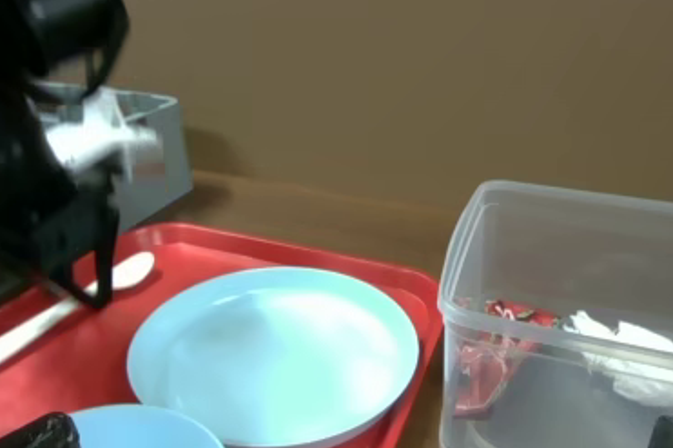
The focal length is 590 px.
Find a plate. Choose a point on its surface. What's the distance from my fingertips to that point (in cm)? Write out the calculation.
Where the fingertips would meet: pixel (361, 442), depth ≈ 9.5 cm
Plate: pixel (278, 352), depth ≈ 39.9 cm
Ahead = object depth − fingertip depth = 39.9 − 9.5 = 30.4 cm
Right of the fingertips ≈ -5.7 cm
Down from the fingertips ≈ 5.1 cm
Straight-line distance = √(ahead² + right² + down²) = √(30.4² + (-5.7)² + 5.1²) = 31.3 cm
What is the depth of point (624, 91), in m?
0.534
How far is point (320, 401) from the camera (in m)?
0.356
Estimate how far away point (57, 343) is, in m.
0.403
